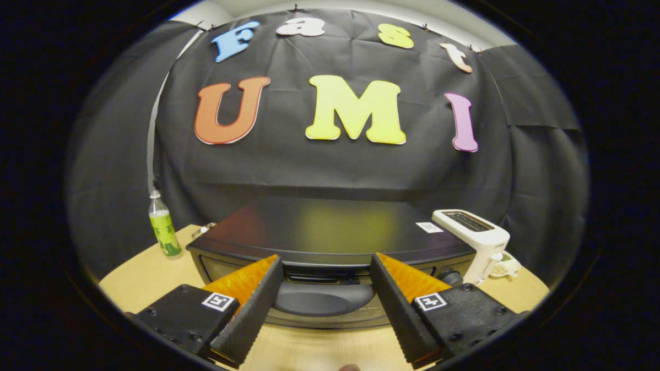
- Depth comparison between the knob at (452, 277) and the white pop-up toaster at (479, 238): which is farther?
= white pop-up toaster
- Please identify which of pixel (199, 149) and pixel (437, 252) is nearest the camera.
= pixel (437, 252)
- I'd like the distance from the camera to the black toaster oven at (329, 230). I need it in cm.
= 20.5
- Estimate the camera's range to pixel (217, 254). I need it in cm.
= 13.4
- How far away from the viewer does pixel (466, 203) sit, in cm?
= 58.8
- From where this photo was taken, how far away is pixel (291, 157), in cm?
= 51.9
